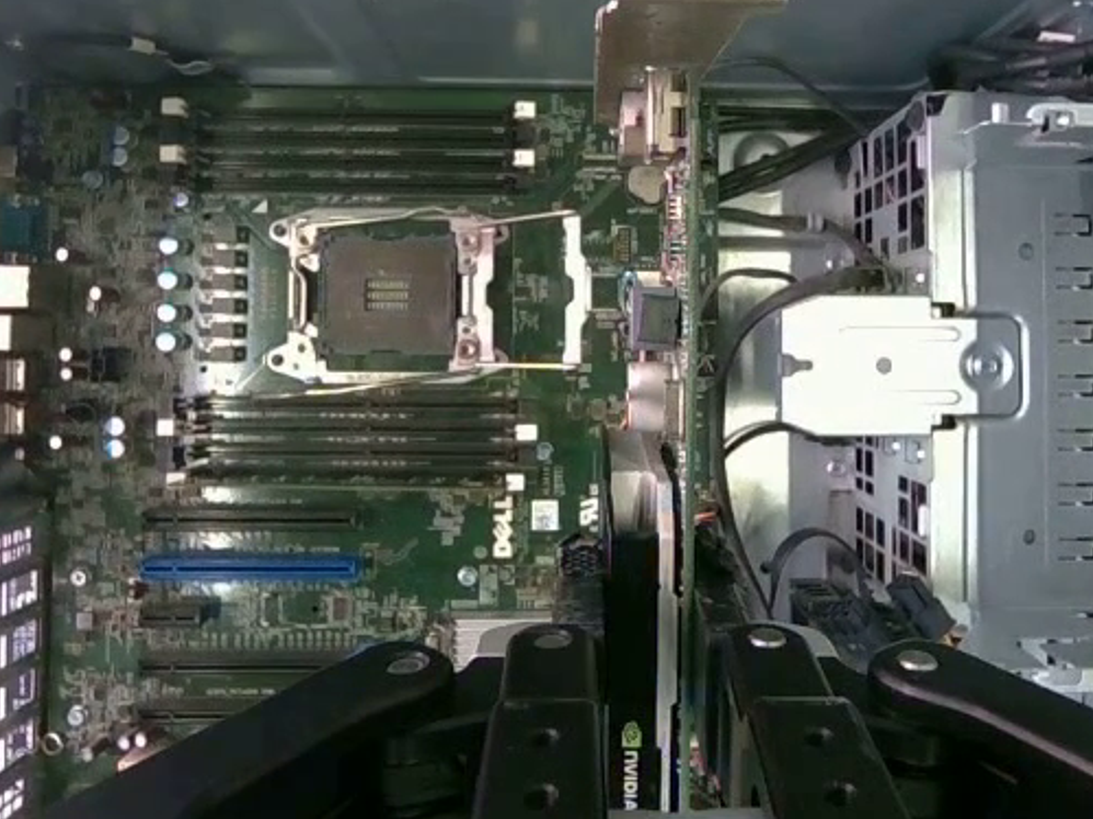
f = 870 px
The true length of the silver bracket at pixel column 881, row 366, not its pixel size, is 8.3 cm.
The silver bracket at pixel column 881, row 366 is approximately 4.8 cm in width.
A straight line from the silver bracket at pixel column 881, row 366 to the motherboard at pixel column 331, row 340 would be 22.5 cm long.
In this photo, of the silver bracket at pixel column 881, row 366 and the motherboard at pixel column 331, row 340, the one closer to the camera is the silver bracket.
